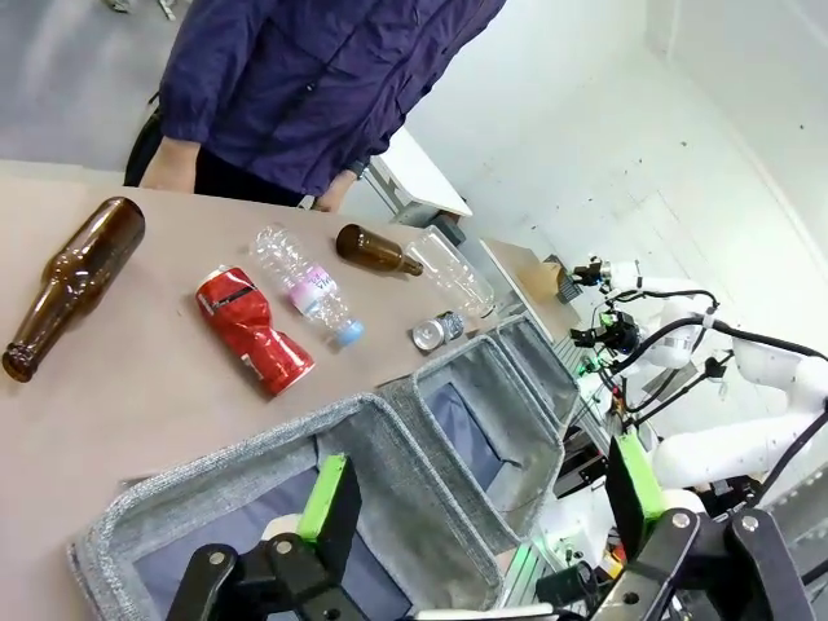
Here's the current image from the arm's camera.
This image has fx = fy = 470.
Estimate the crushed red can @ (234, 307)'s real width, not how big it looks in the image.
(a) 4.8 cm (b) 11.4 cm (c) 7.4 cm
a
What's the distance to the crushed red can @ (234, 307) from the camera position?
(a) 40.1 cm (b) 19.0 cm (c) 4.3 cm (d) 9.0 cm
a
